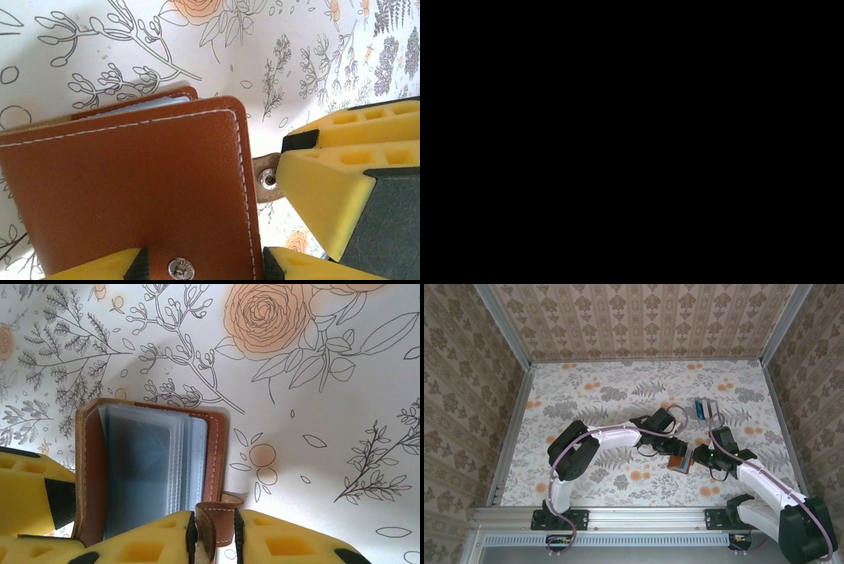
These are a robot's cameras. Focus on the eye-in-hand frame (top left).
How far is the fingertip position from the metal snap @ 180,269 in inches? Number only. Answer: 0.3
